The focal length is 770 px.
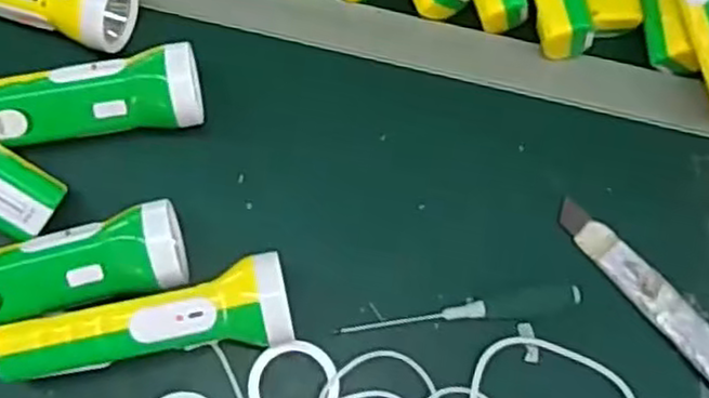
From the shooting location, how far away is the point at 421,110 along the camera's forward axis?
52.3 cm

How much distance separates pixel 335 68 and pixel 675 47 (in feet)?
0.746

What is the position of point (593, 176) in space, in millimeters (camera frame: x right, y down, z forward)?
(159, -15, 522)

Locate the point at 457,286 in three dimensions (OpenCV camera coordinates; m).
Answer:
(0.064, 0.055, 0.492)

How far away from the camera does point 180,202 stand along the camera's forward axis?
0.494 meters

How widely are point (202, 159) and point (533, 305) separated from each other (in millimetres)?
231

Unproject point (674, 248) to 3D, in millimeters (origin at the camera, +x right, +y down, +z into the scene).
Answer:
(207, 31, 514)

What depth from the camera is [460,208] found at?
508mm

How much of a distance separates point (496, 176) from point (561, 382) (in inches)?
5.28

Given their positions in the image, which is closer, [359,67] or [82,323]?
[82,323]

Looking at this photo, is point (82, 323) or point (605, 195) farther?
point (605, 195)

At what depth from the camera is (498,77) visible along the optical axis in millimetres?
535

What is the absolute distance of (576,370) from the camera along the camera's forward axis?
1.582ft

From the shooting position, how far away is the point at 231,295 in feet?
1.420

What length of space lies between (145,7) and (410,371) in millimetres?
304

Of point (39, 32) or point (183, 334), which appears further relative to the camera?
point (39, 32)

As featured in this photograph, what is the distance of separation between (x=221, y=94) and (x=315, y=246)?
12.1cm

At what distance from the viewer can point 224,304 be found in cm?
43.2

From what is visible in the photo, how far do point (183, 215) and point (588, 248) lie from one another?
26.2 centimetres

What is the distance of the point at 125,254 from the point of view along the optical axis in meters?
0.439

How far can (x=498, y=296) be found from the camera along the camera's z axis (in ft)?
1.603
